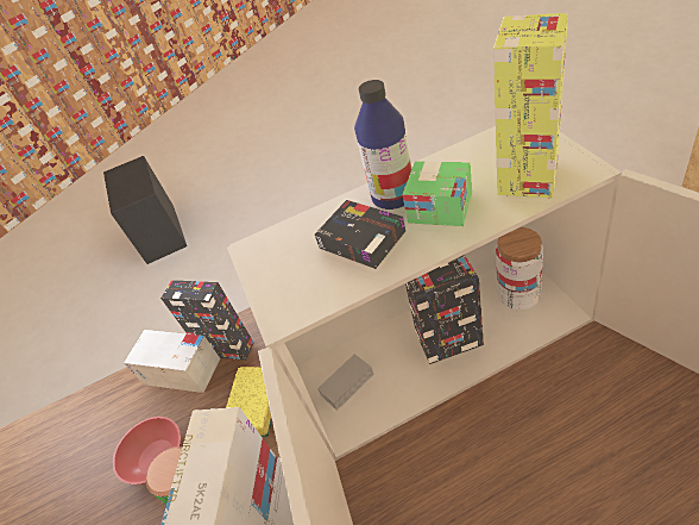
<question>I need to know if the point at column 377, row 107 is closer than 260mm to the camera.</question>
<answer>no</answer>
<question>I need to know if the bottle located at column 382, row 147 is closer than 1000mm to the camera.</question>
<answer>yes</answer>
<question>I need to know if the box located at column 360, row 233 is closer than 300mm to the camera.</question>
<answer>no</answer>
